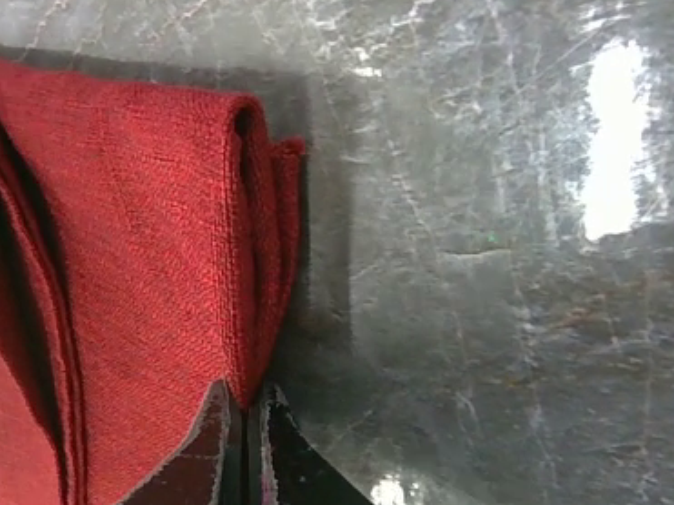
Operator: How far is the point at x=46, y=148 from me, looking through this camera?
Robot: 17.0 centimetres
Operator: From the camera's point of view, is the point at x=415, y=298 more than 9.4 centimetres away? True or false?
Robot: true
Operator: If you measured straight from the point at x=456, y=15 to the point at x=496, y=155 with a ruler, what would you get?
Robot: 2.0 centimetres
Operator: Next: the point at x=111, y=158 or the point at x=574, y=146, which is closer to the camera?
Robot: the point at x=574, y=146
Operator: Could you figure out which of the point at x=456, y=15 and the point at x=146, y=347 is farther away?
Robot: the point at x=146, y=347
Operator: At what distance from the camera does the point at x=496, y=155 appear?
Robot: 10.3 centimetres
